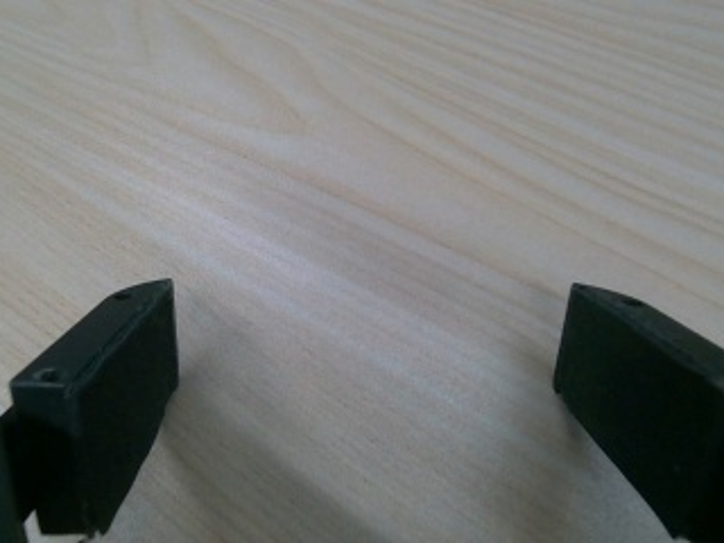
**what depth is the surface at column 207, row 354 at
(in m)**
About 0.104 meters from the camera.

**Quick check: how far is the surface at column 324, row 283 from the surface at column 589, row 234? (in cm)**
Close to 6.7 centimeters.

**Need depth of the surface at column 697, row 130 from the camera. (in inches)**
Roughly 5.8 inches.

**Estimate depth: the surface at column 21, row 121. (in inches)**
It's roughly 5.2 inches from the lens.

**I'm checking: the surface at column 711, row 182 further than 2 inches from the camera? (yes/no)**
yes

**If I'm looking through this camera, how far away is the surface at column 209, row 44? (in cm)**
Estimated at 15.2 centimeters.

